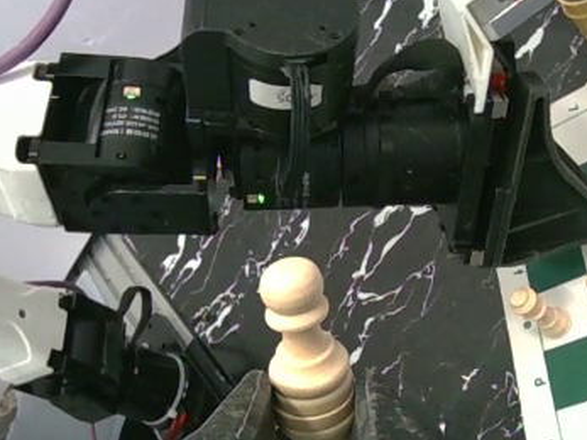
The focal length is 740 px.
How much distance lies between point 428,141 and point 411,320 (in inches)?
7.28

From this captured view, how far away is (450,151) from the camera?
350mm

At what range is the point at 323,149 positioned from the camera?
34.3 centimetres

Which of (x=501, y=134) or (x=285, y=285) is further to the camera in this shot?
(x=501, y=134)

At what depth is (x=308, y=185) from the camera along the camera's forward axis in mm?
351

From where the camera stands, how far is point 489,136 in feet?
1.09

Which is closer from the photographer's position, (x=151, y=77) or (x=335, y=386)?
(x=335, y=386)

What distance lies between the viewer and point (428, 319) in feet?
1.60

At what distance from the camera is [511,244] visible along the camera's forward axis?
0.38m

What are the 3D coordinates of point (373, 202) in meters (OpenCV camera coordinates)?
(0.040, -0.008, 0.365)

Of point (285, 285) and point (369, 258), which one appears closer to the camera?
point (285, 285)

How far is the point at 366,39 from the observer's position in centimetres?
67.2

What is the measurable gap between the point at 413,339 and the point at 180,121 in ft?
0.76

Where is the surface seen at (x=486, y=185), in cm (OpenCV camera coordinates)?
(9.5, -1.7, 35.6)

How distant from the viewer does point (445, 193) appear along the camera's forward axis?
0.36m

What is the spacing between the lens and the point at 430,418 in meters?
0.45

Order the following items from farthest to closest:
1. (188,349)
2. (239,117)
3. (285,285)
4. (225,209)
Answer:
(225,209)
(188,349)
(239,117)
(285,285)

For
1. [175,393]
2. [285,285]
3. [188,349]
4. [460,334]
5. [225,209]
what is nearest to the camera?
[285,285]

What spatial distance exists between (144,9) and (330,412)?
75.0 cm

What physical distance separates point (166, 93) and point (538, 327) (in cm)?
24.7

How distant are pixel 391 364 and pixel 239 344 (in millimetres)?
173

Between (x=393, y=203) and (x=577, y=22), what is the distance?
7.14 inches

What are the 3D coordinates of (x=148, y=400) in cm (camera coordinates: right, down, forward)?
(-12.0, 15.1, 61.1)
